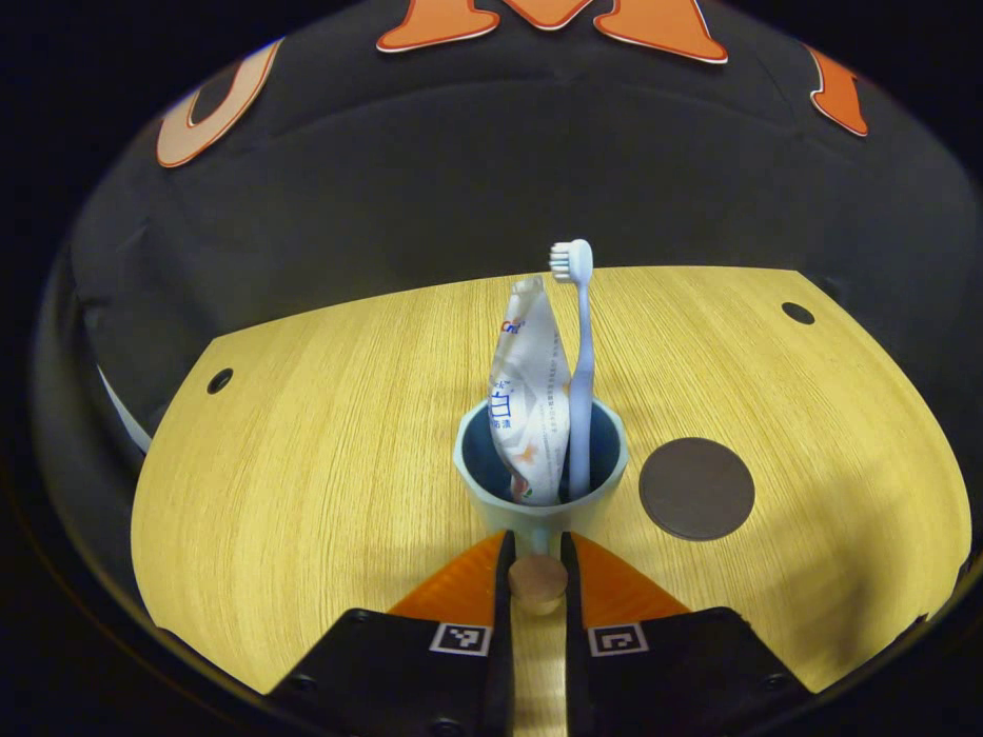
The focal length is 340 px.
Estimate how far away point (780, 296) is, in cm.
40.6
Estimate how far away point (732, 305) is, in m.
0.385
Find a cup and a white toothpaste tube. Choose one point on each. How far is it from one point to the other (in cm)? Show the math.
Cup: at (534, 522), depth: about 13.2 cm
White toothpaste tube: at (530, 370), depth: about 13.6 cm
Difference across the image: about 7.3 cm
Depth difference = 13.6 - 13.2 = 0.4 cm
Distance = sqrt(difference across the image^2 + depth difference^2) = sqrt(7.3^2 + 0.4^2) = 7.3 cm
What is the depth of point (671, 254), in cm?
42.7
